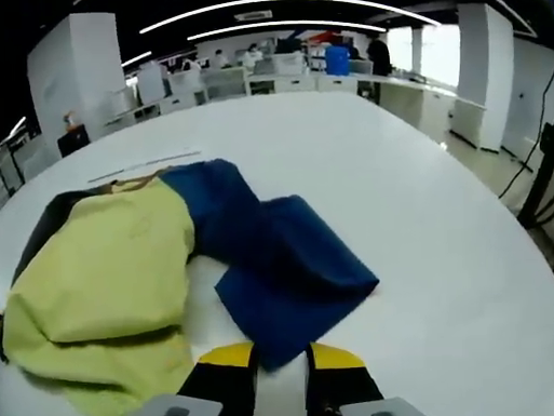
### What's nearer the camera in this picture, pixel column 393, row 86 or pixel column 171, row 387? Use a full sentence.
Between pixel column 171, row 387 and pixel column 393, row 86, the nearer to the camera turns out to be pixel column 171, row 387.

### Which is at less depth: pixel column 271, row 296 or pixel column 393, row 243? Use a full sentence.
Measured from the camera, the closer of pixel column 271, row 296 and pixel column 393, row 243 is pixel column 271, row 296.

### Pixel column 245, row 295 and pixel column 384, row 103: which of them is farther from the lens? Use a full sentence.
Between pixel column 384, row 103 and pixel column 245, row 295, the one that lies farther from the camera is pixel column 384, row 103.

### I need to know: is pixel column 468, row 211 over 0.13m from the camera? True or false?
true

